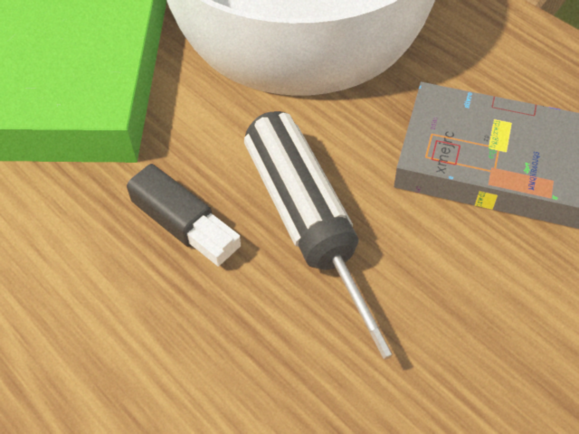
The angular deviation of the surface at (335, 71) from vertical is 11°.
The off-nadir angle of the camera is 34°.
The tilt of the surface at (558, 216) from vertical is 0°.
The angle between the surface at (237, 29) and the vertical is 1°.
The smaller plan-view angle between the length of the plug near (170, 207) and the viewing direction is 46°.
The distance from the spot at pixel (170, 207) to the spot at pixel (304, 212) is 5 cm.
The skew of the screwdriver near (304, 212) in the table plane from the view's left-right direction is 68°.
